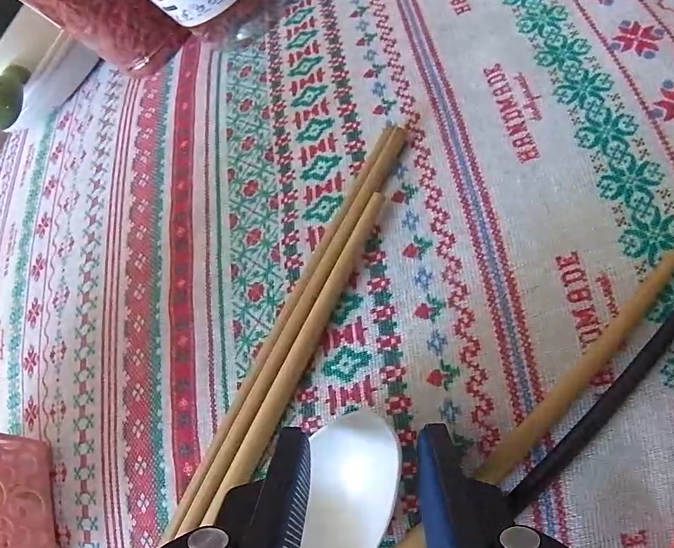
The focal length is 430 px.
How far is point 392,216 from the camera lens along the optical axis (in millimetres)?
158

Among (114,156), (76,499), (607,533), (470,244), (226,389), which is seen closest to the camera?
(607,533)

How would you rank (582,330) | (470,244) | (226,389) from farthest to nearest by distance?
1. (226,389)
2. (470,244)
3. (582,330)

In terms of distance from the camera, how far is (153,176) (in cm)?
23.6

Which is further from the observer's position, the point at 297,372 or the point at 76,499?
the point at 76,499

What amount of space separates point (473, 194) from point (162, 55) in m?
0.213

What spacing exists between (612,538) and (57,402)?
244 millimetres

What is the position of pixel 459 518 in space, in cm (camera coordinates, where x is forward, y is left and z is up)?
(8.1, -2.1, -4.3)

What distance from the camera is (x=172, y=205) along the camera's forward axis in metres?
0.220

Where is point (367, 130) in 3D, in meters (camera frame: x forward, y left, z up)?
(0.176, -0.010, 0.050)

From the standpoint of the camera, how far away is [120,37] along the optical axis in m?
0.246

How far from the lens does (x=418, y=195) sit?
0.155 m

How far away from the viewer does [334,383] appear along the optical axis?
14.9 cm

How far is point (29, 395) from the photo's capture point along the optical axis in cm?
24.2

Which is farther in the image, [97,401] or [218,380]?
[97,401]

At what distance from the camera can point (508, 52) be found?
0.155 meters

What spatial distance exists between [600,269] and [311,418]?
0.092m

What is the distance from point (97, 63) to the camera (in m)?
0.328

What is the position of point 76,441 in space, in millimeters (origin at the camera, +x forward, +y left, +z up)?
(208, 122, -76)

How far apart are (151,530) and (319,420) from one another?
0.087 metres

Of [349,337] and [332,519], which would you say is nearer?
[332,519]

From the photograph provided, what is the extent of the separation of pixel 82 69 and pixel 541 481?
36.0 cm

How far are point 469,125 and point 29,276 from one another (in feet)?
0.882
